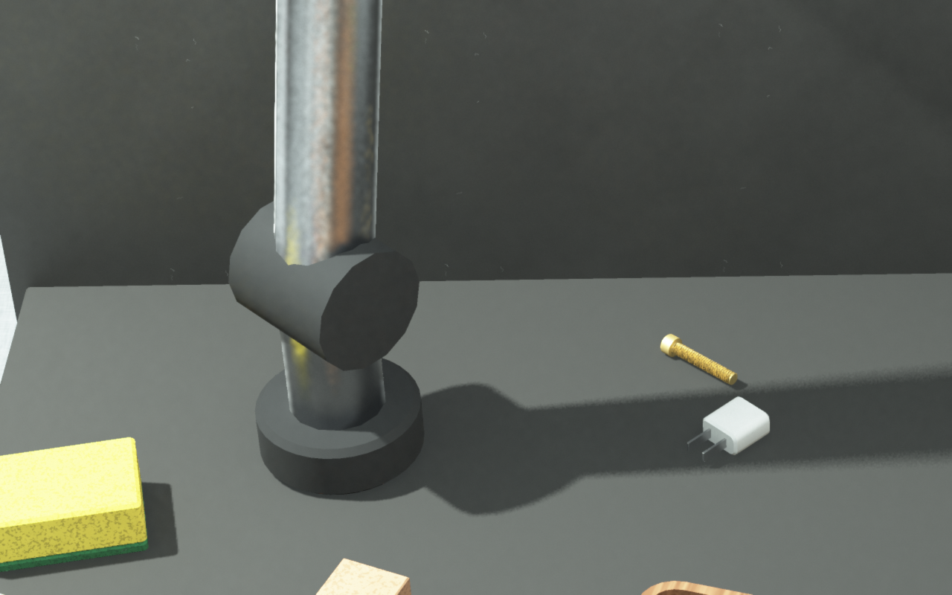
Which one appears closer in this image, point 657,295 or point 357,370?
point 357,370

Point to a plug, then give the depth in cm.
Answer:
(732, 428), 186.2 cm

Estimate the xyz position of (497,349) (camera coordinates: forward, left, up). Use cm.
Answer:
(196.1, -1.3, -3.2)

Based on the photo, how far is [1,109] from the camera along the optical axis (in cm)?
195.8

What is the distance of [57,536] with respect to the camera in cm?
181.7

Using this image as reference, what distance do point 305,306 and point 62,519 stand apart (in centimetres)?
18.6

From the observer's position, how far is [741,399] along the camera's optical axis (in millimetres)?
1883

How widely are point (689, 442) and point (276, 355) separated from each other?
27.4 cm

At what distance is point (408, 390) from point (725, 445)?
0.19 metres

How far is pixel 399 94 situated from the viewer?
76.17 inches

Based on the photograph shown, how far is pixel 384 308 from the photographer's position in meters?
1.81

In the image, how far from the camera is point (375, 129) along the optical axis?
69.45 inches

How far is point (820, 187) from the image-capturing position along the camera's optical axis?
195.9 cm

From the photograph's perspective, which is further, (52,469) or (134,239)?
(134,239)

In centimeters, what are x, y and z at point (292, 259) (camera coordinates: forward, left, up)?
(179.0, 10.3, 2.1)

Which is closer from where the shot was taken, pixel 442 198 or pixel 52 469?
pixel 52 469

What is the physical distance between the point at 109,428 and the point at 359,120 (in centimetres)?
29.7

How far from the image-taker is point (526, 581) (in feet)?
5.89
